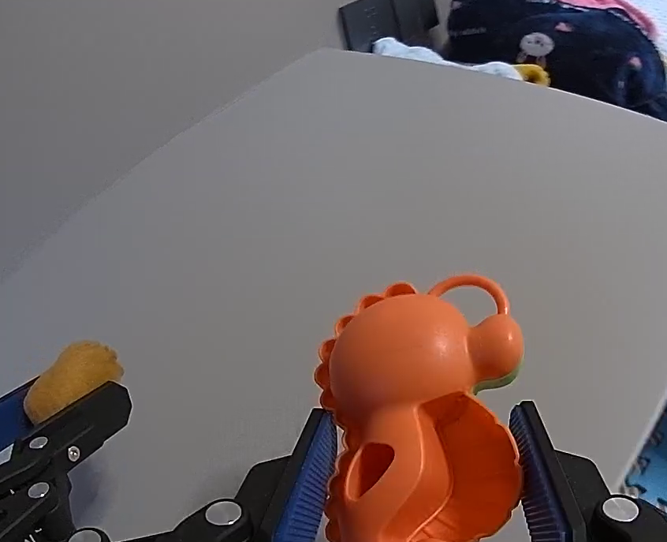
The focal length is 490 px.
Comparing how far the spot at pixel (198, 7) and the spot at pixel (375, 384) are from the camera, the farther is the spot at pixel (198, 7).
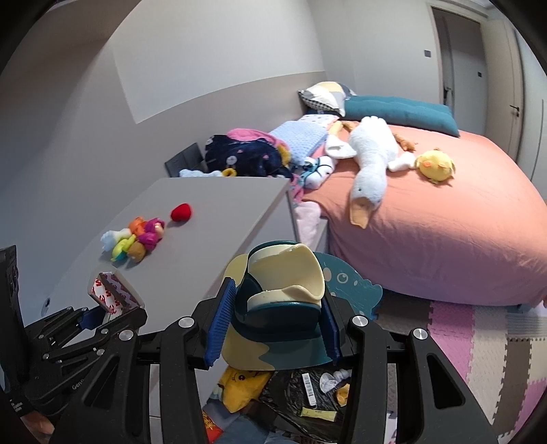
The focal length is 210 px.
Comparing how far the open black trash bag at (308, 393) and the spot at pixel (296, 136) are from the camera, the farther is the spot at pixel (296, 136).
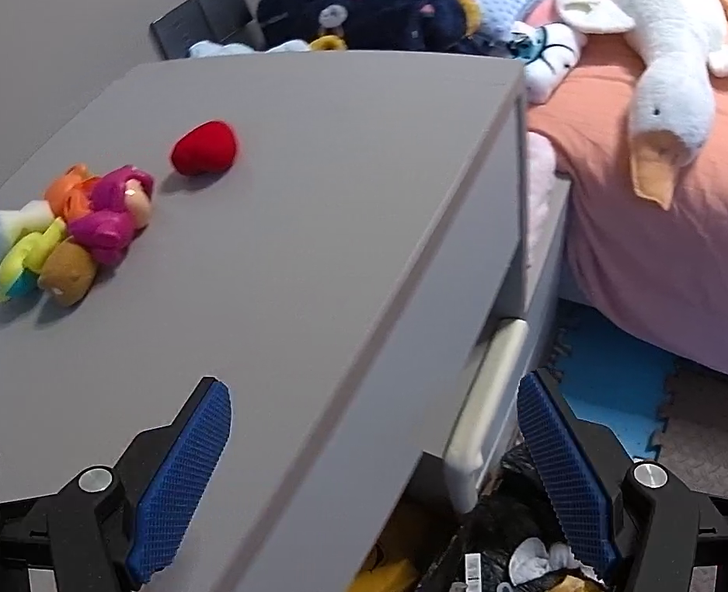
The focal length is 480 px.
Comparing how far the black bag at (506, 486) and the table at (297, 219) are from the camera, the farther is the black bag.
